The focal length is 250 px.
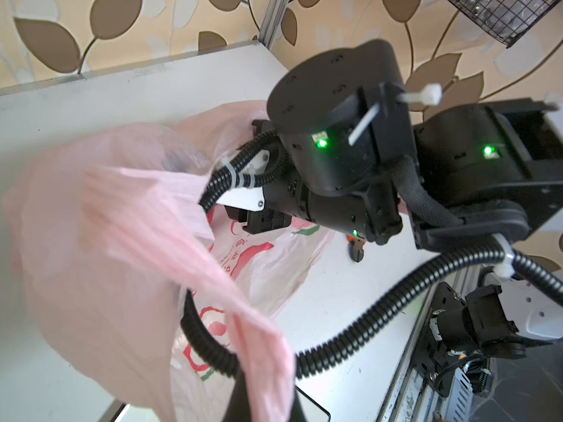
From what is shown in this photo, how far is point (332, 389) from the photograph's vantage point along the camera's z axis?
0.366 meters

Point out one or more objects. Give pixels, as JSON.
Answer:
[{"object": "plastic bag", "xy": [123, 255]}]

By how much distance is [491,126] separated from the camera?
139 millimetres

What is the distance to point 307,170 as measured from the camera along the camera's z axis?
14.4 centimetres

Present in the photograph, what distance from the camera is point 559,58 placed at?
1.518 feet

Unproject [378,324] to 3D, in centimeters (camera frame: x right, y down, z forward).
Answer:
(4.3, 4.7, 11.7)

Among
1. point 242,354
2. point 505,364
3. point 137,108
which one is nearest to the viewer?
point 242,354

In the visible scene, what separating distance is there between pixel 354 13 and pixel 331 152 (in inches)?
25.70

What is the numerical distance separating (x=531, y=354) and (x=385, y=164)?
2.269ft

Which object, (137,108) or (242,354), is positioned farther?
(137,108)

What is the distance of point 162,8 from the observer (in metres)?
0.481

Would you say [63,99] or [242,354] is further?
[63,99]

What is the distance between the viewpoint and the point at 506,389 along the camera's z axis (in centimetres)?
48.9

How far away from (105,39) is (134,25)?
59mm

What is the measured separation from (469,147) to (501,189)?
0.082 ft

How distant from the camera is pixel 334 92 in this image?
0.124 metres

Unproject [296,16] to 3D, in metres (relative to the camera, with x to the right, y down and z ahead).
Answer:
(0.040, -0.505, 0.695)

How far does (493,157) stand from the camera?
13.4 centimetres
